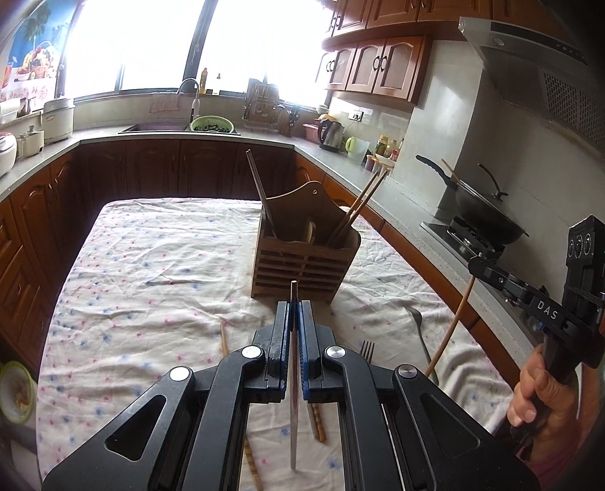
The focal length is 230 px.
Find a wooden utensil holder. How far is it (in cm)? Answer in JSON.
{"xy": [282, 260], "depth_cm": 33.5}
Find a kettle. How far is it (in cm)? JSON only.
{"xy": [331, 132], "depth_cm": 148.5}
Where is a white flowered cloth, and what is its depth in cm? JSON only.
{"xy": [160, 271], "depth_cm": 35.8}
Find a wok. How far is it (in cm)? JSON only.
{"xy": [480, 210], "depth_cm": 55.3}
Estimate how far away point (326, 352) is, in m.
0.07
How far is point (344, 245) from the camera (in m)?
0.36
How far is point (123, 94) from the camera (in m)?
1.25
